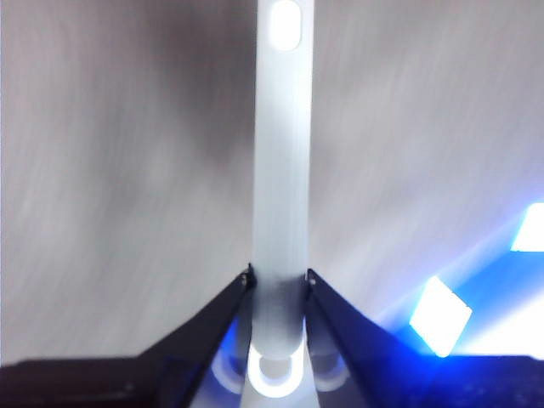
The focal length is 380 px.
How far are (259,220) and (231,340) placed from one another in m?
0.04

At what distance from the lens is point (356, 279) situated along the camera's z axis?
233 mm

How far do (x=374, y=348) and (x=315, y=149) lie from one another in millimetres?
162

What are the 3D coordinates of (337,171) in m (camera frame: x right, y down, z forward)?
(0.036, -0.020, 0.231)

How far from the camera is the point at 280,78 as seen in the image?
0.12 metres

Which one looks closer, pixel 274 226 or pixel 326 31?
pixel 274 226

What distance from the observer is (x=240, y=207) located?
0.770 feet

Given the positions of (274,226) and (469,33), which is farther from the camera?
(469,33)

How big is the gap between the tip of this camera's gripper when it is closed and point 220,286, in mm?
113

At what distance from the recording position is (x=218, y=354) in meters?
0.09

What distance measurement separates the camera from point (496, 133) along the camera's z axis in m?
0.23

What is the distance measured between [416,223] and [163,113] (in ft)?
0.54

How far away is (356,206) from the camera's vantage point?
232mm

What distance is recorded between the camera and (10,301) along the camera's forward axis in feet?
0.80

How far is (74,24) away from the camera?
232mm

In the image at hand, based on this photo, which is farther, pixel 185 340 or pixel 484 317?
pixel 484 317

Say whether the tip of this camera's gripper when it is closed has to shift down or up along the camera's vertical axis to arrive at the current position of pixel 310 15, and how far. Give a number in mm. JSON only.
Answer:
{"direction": "up", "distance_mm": 85}

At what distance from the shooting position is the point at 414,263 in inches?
9.12

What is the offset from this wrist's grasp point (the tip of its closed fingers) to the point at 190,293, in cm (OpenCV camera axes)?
(-5.4, 2.8, 10.6)

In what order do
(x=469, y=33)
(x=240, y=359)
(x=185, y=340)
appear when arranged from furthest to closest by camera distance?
(x=469, y=33), (x=240, y=359), (x=185, y=340)

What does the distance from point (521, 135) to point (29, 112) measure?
0.964 ft

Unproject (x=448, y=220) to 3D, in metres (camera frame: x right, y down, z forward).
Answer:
(0.101, 0.009, 0.230)

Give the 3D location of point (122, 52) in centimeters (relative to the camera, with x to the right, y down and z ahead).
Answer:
(-9.3, -9.1, 23.2)

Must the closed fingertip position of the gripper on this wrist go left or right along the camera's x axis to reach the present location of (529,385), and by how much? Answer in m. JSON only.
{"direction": "right", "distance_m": 0.034}

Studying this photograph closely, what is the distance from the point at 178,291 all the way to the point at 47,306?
83mm

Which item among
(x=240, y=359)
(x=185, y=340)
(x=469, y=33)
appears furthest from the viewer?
(x=469, y=33)

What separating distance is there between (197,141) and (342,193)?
0.09 m
